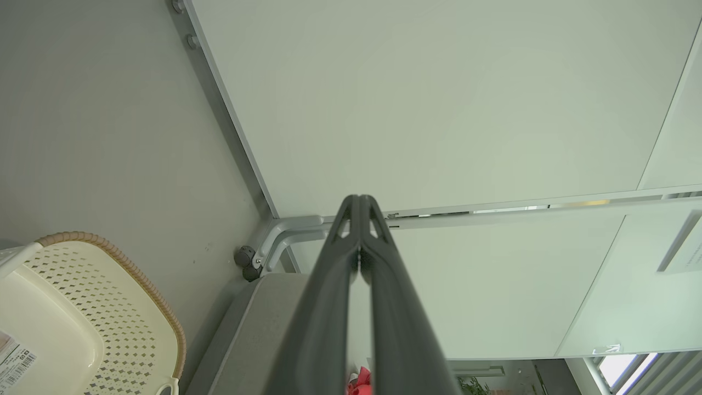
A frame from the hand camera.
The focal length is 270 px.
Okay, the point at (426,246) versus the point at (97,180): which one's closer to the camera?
the point at (97,180)
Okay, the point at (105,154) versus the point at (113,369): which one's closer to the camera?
the point at (113,369)
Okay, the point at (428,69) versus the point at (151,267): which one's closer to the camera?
the point at (151,267)
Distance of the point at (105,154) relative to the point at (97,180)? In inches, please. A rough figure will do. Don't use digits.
two inches
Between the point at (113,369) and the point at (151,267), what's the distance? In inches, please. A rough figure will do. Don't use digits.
seven inches
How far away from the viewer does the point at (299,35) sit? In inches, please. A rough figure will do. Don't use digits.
twenty-five inches
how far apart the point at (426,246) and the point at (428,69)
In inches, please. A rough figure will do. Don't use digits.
twenty-three inches
